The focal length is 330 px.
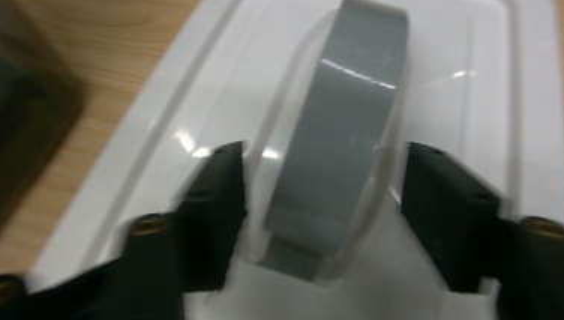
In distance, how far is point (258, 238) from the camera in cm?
11.0

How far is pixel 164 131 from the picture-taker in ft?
0.49

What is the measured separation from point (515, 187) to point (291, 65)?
0.11m

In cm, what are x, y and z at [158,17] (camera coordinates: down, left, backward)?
(-8.1, 7.0, -18.4)

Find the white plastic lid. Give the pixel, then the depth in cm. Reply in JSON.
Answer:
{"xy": [522, 86], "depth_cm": 14.1}

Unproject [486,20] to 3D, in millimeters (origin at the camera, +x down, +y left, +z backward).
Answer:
(-71, -104, -160)

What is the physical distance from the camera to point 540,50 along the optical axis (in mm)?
148

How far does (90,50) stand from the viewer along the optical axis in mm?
178

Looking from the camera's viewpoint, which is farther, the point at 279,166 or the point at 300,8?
the point at 300,8

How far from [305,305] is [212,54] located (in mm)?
125

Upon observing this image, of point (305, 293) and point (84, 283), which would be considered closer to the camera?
point (84, 283)

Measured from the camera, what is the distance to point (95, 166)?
0.14 meters

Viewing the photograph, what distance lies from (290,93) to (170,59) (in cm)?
6.7

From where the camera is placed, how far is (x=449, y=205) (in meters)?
0.07

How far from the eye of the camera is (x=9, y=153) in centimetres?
13.4

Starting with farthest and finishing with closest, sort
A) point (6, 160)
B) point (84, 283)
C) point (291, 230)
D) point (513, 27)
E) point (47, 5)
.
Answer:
point (47, 5)
point (513, 27)
point (6, 160)
point (291, 230)
point (84, 283)

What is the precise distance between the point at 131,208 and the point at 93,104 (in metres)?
0.06

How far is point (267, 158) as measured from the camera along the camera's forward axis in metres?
0.14
